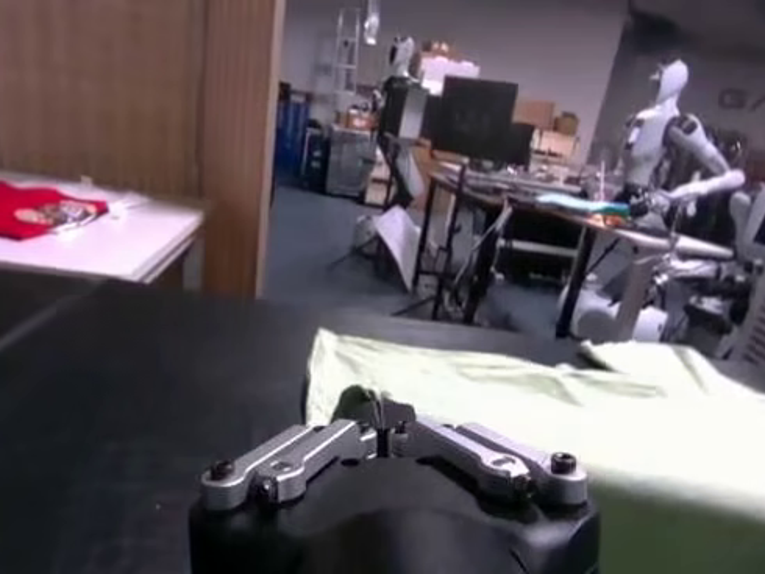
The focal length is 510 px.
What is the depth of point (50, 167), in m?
1.265
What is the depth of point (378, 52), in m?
7.403
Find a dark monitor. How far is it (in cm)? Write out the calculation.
Location: (478, 100)
Edges: (464, 155), (480, 80)
Apparent size = √((480 - 464)² + (155 - 80)²) = 77 px
True size ≈ 30.8 cm
Depth = focal length × true size / apparent size = 510 × 30.8 / 77 = 204.0 cm
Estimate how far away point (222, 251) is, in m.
1.166
